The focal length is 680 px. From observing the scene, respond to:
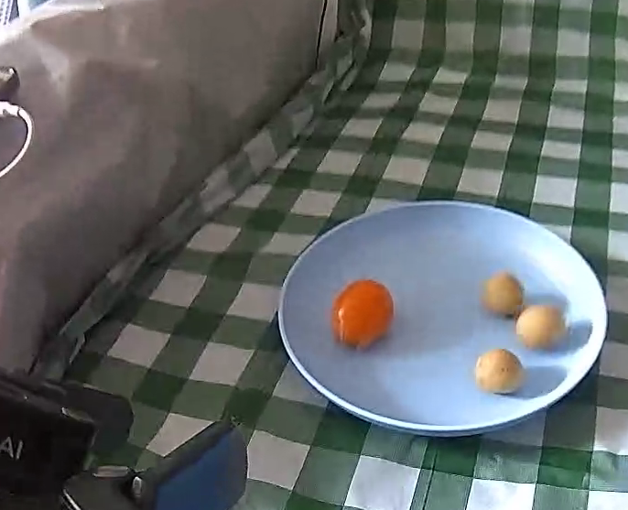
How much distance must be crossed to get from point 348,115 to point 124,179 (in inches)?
10.24

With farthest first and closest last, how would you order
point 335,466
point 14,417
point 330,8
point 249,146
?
point 330,8 → point 249,146 → point 335,466 → point 14,417

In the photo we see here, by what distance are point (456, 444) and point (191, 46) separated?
0.350m

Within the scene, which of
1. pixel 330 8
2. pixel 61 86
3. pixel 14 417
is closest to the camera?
pixel 14 417

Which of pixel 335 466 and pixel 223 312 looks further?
pixel 223 312

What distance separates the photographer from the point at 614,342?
1.284 feet

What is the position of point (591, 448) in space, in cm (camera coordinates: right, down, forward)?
(14.5, 10.3, 33.2)

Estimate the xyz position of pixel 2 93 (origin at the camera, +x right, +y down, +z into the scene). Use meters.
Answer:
(-0.197, -0.098, 0.387)

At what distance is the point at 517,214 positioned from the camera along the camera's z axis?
50.8cm

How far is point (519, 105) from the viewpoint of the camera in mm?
621

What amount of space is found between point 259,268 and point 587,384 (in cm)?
23.6

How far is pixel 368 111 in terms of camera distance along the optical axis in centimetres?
64.4

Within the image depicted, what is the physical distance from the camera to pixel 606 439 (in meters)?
0.334

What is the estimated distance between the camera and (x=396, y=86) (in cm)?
67.7

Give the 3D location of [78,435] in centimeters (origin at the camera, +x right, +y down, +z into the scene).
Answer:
(-5.7, 4.1, 15.1)

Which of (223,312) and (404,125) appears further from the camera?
(404,125)

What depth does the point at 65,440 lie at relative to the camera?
0.487 feet

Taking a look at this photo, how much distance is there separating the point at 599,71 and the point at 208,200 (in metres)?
0.405

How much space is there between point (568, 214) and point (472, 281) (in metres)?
0.116

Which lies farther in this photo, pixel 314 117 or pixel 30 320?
pixel 314 117

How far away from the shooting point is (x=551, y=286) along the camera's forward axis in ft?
1.385

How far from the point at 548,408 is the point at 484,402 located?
37 mm

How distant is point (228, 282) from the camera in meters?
0.477
